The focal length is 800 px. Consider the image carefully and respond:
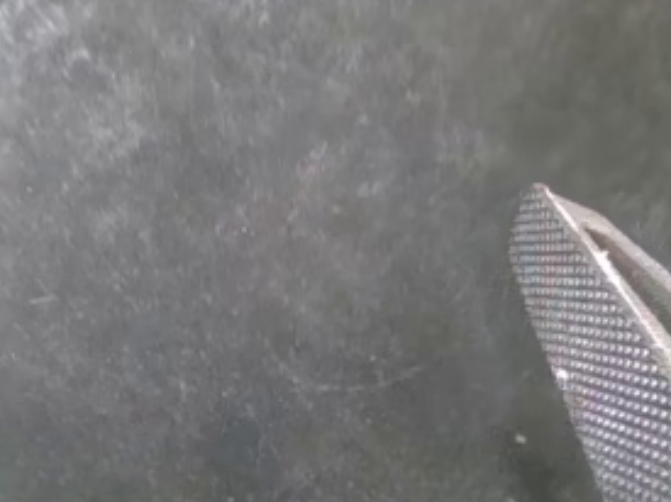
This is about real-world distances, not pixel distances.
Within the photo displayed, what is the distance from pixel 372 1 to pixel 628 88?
6.4 cm

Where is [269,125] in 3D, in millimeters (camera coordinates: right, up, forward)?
(-18, 32, 207)

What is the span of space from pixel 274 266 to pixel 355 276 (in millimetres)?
20

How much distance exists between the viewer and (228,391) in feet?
0.63

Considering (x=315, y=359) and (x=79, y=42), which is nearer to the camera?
(x=315, y=359)

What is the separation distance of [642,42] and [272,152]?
3.49 inches

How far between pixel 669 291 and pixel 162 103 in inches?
5.36

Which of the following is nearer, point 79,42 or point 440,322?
point 440,322

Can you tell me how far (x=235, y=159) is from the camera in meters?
0.21

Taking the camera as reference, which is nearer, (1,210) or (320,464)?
(320,464)

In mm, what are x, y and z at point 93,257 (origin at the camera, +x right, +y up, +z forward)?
(-64, -2, 203)

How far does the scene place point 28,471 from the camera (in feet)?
0.62

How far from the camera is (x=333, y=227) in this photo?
0.20 m

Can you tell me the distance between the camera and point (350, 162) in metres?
0.20

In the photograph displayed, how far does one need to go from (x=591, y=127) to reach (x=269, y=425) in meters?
0.10

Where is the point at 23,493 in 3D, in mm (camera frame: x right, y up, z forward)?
(-78, -62, 189)

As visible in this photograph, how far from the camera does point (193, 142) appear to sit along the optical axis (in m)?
0.21

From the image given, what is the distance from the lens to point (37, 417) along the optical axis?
193 mm

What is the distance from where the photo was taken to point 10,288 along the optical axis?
7.97 inches

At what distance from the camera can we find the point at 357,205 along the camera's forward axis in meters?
0.20

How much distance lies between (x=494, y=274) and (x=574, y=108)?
43mm
